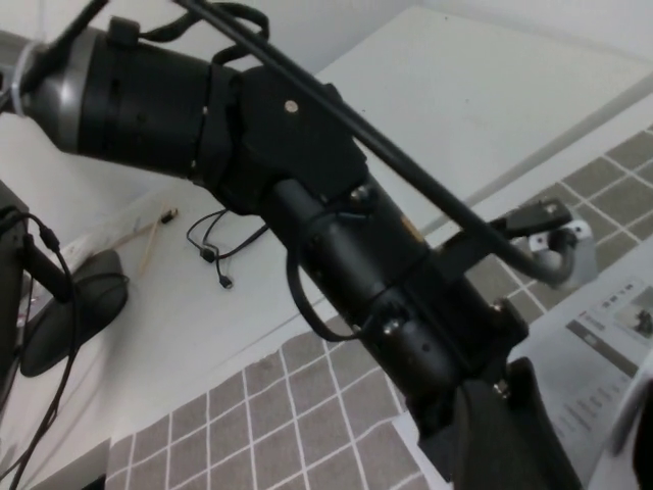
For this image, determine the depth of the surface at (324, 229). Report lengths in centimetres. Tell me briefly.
Close to 28.5 centimeters.
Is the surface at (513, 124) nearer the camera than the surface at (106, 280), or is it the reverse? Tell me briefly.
The surface at (513, 124) is in front.
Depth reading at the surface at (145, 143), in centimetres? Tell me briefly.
28.2 centimeters from the camera.
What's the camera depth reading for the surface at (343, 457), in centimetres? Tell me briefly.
Maybe 43.3 centimeters.
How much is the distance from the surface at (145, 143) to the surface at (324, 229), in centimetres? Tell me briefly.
Approximately 9.0 centimeters.
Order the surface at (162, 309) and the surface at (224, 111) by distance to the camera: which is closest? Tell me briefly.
The surface at (224, 111) is closer.
